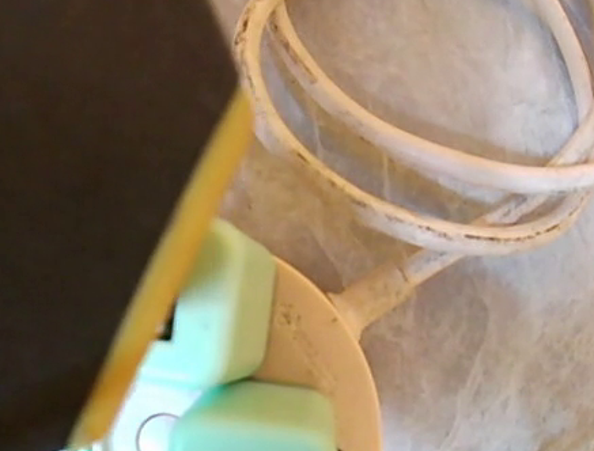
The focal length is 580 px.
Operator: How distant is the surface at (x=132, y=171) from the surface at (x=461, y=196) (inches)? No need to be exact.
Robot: Just about 5 in.
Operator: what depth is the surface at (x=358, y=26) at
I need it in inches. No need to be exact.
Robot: The camera is 6 in from the surface at (x=358, y=26).
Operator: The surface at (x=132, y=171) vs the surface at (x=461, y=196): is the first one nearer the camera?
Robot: yes
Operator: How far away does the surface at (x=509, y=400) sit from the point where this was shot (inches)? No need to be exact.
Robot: 6 in or so.
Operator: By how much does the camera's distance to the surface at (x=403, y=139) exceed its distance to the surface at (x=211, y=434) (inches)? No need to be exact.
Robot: About 3 in further away.
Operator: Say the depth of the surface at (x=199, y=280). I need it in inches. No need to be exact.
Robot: Its depth is about 3 in.
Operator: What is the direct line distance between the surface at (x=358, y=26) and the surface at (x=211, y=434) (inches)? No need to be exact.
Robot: 5 in
